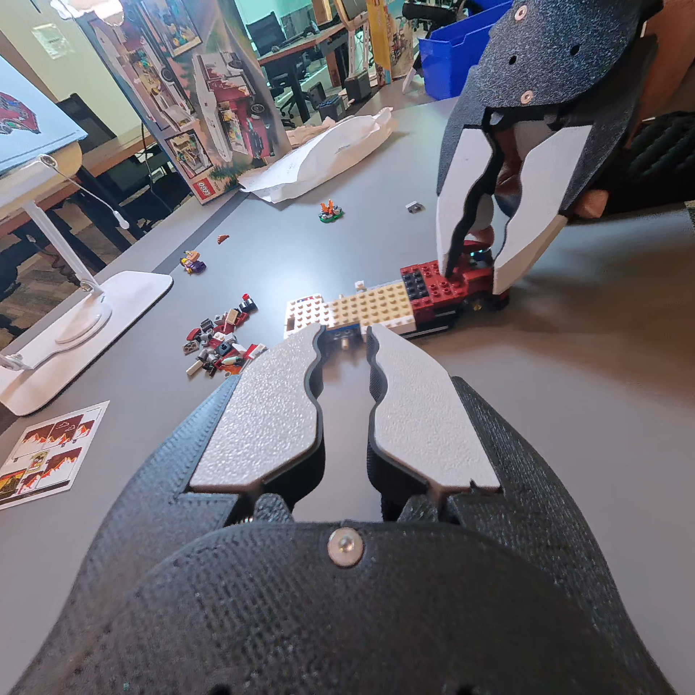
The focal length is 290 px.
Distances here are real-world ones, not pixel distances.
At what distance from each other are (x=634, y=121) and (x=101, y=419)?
43.0cm

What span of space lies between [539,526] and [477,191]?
200 mm

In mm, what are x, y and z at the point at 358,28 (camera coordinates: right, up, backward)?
(37, 1031, -941)

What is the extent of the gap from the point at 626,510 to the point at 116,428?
35.8 centimetres

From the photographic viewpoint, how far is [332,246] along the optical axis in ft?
1.146

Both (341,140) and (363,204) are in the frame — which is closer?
(363,204)

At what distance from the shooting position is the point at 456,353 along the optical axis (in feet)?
0.694

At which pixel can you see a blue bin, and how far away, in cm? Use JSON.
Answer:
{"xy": [451, 49], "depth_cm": 54.3}

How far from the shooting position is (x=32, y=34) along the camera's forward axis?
3.054m

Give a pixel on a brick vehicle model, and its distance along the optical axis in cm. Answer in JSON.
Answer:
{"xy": [376, 304], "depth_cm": 23.6}

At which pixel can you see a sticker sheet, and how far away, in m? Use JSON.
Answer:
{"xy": [41, 451], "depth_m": 0.270}

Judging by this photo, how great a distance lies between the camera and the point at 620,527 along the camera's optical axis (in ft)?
0.432

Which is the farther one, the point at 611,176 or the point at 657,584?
the point at 611,176

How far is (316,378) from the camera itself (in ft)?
0.344

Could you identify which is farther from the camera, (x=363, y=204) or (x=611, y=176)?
(x=363, y=204)

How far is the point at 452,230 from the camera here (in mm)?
200

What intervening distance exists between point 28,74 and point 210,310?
4962 millimetres

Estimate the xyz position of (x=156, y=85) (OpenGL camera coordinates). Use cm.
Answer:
(-30.3, 41.4, -46.2)

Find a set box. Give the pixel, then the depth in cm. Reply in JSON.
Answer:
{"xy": [210, 94], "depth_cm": 49.7}

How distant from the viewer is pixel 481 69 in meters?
0.171

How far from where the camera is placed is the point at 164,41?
440 mm
